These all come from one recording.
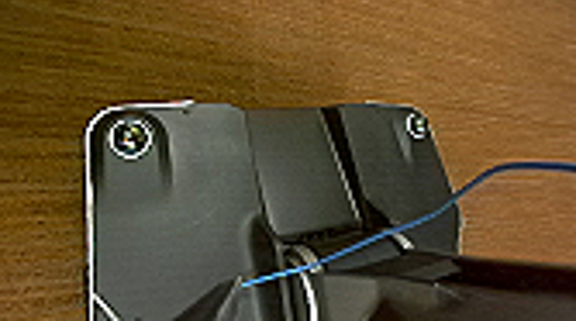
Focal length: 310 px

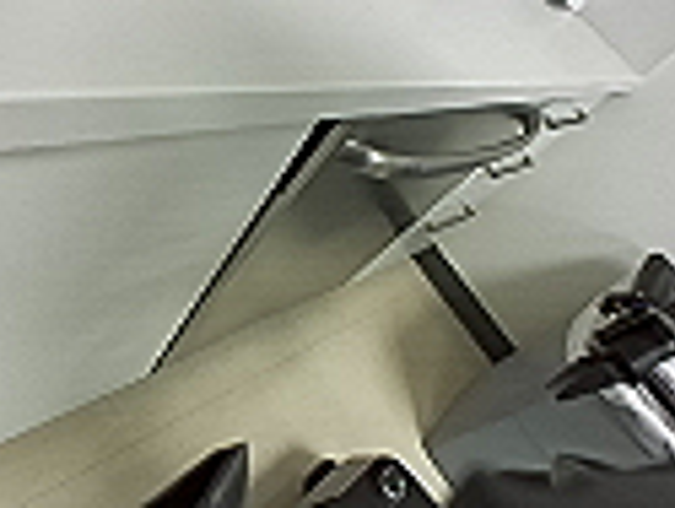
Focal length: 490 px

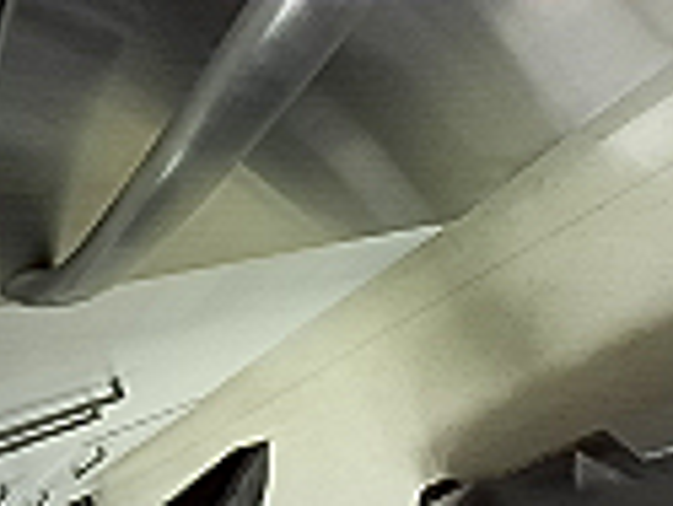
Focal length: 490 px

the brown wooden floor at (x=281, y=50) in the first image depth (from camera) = 79.1 cm
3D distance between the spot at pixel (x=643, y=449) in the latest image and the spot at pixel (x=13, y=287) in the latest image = 63.0 cm
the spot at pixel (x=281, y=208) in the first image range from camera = 52.1 cm
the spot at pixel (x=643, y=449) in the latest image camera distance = 54.0 cm
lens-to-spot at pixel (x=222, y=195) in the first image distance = 46.1 cm
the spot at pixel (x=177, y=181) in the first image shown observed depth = 44.5 cm
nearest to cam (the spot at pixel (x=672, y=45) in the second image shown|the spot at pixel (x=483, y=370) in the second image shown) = The spot at pixel (x=672, y=45) in the second image shown
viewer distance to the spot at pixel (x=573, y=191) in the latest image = 79.9 cm
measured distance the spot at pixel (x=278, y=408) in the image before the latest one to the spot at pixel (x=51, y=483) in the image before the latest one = 50.9 cm
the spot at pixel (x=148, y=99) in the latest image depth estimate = 24.0 cm
